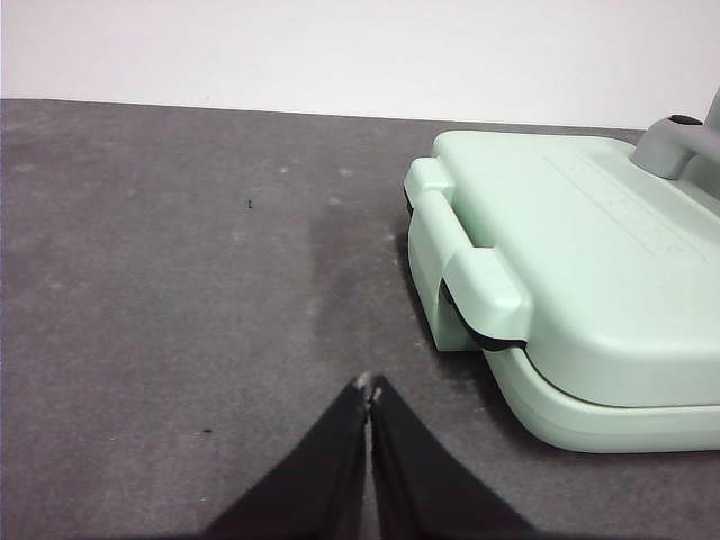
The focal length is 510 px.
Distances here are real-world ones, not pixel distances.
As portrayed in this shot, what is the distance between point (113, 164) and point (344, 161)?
228 mm

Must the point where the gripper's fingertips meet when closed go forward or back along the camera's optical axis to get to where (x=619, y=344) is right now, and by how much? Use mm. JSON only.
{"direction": "forward", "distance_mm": 76}

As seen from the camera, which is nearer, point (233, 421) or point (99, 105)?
point (233, 421)

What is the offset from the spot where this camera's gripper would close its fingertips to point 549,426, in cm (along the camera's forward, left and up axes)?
(10.4, -7.9, -4.0)

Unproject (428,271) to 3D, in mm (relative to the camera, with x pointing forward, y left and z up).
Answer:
(303, -35, -1)

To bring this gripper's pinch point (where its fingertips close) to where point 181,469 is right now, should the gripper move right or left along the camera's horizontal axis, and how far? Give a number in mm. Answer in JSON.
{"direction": "left", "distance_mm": 85}

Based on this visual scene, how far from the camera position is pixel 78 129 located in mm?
559

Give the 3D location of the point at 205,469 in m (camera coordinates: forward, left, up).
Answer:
(0.232, 0.074, -0.090)

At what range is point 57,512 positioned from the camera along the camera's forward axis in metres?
0.210

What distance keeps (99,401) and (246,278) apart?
126 millimetres

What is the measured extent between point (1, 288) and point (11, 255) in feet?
0.129

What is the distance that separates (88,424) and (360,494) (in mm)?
194

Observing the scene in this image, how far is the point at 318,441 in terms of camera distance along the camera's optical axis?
0.089 metres

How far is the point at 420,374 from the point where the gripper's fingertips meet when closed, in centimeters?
17.6

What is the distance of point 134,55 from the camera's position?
61.3 centimetres

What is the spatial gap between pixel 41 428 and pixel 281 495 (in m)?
0.223

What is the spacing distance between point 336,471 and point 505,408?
21.8 centimetres

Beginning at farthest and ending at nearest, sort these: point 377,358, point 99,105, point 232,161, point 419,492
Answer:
point 99,105
point 232,161
point 377,358
point 419,492

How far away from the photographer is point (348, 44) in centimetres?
63.9

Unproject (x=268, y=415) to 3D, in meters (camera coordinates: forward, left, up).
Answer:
(0.260, 0.051, -0.074)

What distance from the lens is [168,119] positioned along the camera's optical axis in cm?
61.4

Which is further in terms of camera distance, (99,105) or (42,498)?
(99,105)

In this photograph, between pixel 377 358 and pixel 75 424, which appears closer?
pixel 75 424

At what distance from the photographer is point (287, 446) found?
9.70 inches

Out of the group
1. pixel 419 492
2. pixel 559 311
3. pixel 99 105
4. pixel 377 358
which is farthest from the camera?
pixel 99 105

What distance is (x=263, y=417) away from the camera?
25.9cm

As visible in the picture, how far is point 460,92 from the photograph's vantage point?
69.4 centimetres
